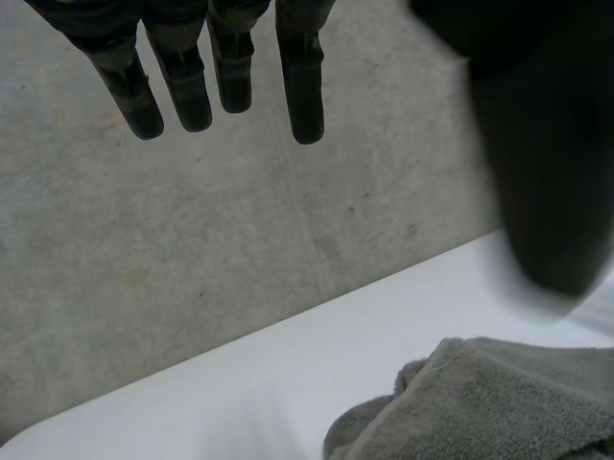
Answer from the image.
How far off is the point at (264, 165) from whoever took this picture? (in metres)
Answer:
0.649 m.
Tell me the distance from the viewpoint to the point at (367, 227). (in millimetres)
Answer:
725 mm.
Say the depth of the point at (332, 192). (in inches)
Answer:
27.3 in.
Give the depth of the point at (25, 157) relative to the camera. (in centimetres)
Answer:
54.4 cm.
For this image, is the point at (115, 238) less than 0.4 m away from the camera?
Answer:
No.
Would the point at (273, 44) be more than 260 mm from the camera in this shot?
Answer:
Yes.
